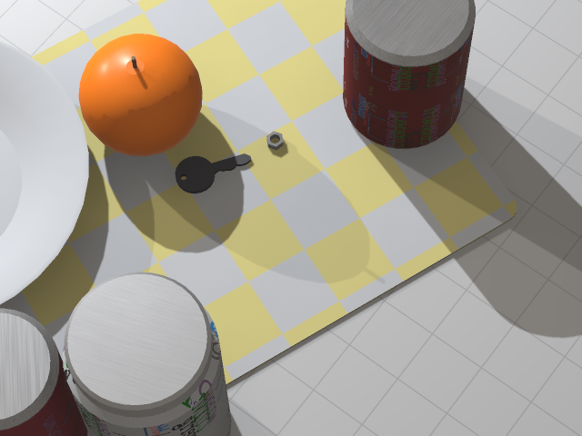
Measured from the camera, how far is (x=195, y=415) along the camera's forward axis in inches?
33.06

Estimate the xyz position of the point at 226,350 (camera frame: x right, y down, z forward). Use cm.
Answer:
(-3.8, 7.7, 97.3)

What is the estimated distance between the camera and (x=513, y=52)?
1057mm

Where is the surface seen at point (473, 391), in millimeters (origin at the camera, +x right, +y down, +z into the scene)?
(105, 100, 963)

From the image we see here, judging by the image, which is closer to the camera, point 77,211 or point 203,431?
point 203,431

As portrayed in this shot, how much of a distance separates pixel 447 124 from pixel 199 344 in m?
0.271

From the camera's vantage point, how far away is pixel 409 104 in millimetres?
971

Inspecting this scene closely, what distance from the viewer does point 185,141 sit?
1.032 m

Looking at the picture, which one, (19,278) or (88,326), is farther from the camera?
(19,278)

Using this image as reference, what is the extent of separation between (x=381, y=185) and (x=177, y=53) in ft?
0.485

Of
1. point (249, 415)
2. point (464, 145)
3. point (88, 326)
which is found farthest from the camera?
point (464, 145)

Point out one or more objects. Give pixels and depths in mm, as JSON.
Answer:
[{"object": "nut", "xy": [271, 137], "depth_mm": 1029}, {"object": "jar", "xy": [145, 361], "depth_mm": 816}]

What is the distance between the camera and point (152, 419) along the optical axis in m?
0.821

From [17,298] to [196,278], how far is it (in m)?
0.107

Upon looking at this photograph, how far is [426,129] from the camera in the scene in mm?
1004

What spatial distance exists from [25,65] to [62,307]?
157 mm

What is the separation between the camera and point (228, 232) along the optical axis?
39.58 inches

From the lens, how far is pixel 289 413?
95.9cm
